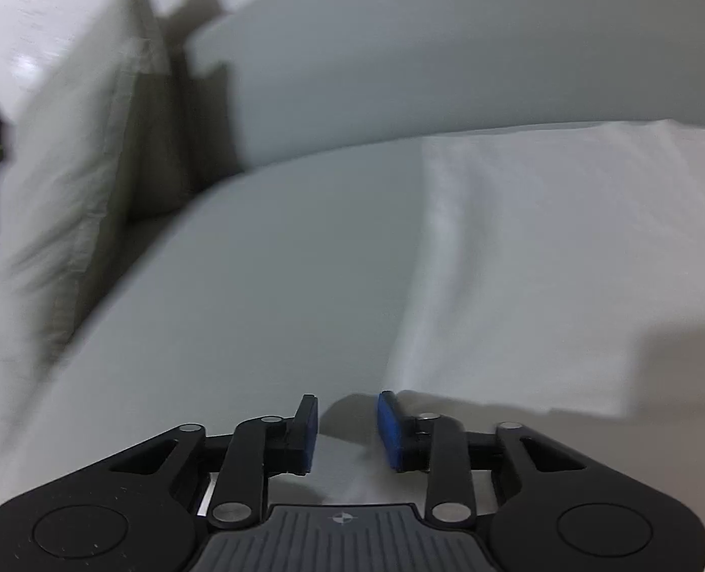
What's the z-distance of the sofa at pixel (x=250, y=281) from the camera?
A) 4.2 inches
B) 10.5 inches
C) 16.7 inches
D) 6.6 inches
B
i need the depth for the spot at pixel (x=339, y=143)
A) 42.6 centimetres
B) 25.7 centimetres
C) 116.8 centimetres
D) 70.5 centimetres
A
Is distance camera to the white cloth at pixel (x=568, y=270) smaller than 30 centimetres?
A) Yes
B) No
A
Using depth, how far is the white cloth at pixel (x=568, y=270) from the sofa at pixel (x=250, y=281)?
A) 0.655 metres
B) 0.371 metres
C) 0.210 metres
C
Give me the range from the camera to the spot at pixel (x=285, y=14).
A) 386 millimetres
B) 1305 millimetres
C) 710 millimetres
A
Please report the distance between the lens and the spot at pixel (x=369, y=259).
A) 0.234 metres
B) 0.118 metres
A
